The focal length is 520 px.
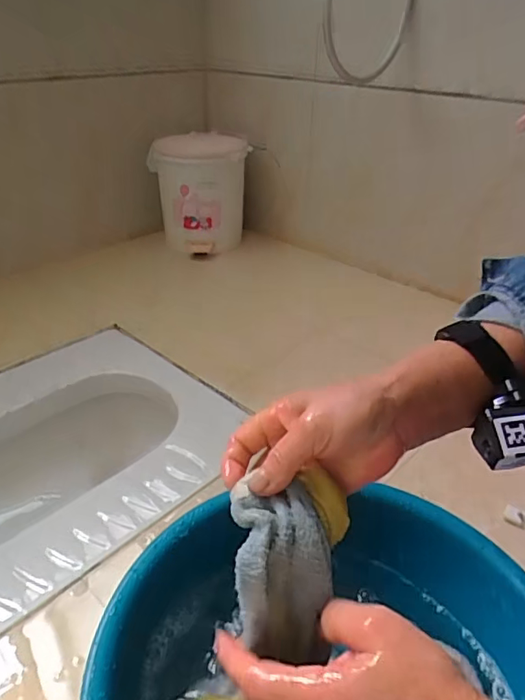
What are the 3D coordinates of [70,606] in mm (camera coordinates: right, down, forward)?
(-196, 262, 532)

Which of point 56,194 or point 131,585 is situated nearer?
point 131,585

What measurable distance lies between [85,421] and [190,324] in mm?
290

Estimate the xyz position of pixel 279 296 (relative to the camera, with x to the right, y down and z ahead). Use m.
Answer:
(0.037, -0.117, 1.121)

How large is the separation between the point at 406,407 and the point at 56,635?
418 mm

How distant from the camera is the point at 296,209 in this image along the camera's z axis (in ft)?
4.811

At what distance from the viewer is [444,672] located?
10.12 inches

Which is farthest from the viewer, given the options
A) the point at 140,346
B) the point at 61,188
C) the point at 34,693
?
the point at 61,188

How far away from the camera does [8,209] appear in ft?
4.051

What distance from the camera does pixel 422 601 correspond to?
19.49 inches

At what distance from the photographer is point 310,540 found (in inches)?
11.94

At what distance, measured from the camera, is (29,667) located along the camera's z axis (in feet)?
1.566

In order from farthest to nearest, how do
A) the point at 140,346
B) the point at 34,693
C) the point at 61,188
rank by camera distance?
the point at 61,188 → the point at 140,346 → the point at 34,693

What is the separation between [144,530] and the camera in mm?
620

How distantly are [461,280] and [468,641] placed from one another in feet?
3.036

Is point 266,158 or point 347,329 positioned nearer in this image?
point 347,329

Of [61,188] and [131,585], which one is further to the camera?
[61,188]

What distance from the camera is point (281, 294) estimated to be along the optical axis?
1120 mm

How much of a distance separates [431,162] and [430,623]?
0.956 meters

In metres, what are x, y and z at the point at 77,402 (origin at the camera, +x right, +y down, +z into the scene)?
(-0.311, 0.088, 0.870)

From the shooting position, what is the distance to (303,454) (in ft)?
1.023

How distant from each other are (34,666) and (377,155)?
3.846 ft

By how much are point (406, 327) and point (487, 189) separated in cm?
35.0
